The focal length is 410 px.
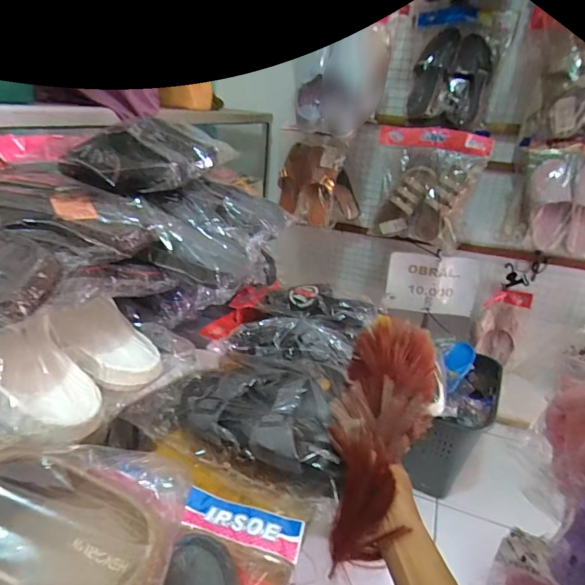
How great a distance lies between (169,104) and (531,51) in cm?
108.4

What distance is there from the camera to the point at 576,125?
1.140m

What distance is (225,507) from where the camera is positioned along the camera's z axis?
436 mm

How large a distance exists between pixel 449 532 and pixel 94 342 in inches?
48.95

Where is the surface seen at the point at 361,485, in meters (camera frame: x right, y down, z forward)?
(0.069, 0.195, 0.409)

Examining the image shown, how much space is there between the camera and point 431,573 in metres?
0.363

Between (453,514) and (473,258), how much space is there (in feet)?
2.651

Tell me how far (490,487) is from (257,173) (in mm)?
1296

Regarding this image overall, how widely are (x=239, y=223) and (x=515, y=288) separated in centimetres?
118.2

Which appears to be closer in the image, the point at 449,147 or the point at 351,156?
the point at 449,147

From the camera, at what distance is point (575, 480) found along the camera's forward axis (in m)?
0.403

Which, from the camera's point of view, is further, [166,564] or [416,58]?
[416,58]

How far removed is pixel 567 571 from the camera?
428mm

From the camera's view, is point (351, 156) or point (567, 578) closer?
point (567, 578)

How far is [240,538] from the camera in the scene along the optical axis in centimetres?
40.3

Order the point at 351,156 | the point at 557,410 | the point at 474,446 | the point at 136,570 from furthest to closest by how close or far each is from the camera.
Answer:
1. the point at 351,156
2. the point at 474,446
3. the point at 557,410
4. the point at 136,570

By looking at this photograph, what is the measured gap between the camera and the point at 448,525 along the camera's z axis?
49.23 inches

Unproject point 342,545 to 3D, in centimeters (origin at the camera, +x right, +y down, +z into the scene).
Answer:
(4.9, 24.7, 39.5)

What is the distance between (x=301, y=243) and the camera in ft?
5.452

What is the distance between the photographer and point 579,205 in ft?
3.753

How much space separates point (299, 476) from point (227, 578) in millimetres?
127

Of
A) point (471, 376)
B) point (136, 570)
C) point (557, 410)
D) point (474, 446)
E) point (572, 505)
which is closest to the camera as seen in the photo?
point (136, 570)

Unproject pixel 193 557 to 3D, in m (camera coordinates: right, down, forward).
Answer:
(-0.092, 0.247, 0.378)
